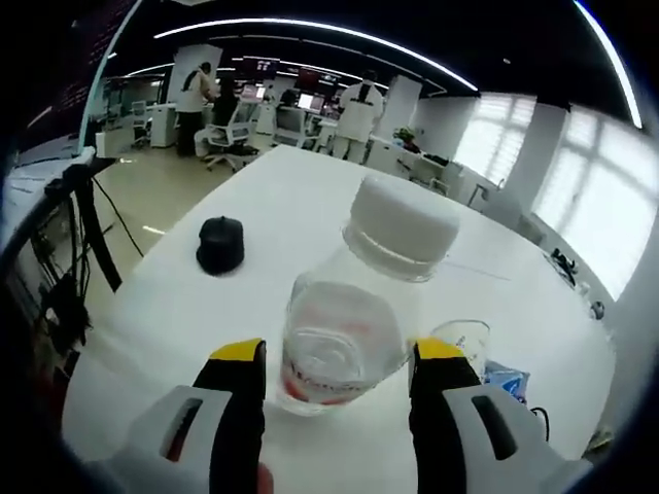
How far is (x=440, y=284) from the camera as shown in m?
0.342

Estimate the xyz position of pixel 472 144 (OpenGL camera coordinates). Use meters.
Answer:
(2.772, 2.063, -3.499)

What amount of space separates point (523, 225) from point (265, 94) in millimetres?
3778

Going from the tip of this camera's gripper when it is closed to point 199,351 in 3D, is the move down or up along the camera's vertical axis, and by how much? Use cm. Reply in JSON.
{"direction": "down", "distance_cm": 4.5}

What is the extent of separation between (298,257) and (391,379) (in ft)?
0.641

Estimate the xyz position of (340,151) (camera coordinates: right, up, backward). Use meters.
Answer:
(0.043, 1.202, -2.632)

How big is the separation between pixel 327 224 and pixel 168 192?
207.6 centimetres

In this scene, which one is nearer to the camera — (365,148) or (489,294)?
(489,294)

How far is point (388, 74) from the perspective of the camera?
4.590 metres

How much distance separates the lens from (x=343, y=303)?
66 mm

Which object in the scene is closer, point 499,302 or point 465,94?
point 499,302

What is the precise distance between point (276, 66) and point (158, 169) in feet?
6.983

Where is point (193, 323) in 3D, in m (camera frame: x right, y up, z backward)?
(-0.140, -0.076, -0.168)

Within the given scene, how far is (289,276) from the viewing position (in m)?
0.264

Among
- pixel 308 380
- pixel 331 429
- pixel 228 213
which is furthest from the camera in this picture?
pixel 228 213

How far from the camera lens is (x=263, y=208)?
37.4 cm

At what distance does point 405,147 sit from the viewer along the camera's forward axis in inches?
126.81

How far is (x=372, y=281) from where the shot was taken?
62 millimetres

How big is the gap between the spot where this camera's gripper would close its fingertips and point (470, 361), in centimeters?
14.0

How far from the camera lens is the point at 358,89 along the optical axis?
6.844 feet

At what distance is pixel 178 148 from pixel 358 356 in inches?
134.47

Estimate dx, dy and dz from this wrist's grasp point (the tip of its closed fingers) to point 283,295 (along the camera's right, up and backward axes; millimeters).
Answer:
(-58, -7, -112)

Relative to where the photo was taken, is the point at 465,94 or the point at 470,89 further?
the point at 465,94

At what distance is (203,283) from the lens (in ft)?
0.688

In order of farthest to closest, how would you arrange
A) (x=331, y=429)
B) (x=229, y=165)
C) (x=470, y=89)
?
(x=470, y=89) > (x=229, y=165) > (x=331, y=429)

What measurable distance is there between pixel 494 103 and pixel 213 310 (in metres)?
5.081

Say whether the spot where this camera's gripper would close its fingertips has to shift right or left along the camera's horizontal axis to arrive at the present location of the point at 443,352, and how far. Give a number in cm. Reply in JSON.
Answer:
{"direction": "right", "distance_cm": 5.1}
